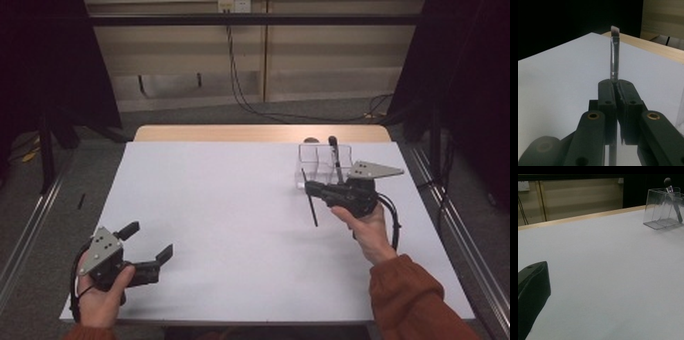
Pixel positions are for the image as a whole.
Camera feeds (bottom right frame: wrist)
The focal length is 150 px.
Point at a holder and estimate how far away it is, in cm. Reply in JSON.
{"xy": [660, 212], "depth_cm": 40.6}
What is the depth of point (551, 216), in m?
1.497
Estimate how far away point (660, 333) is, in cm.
17.4
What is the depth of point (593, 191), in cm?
163.0
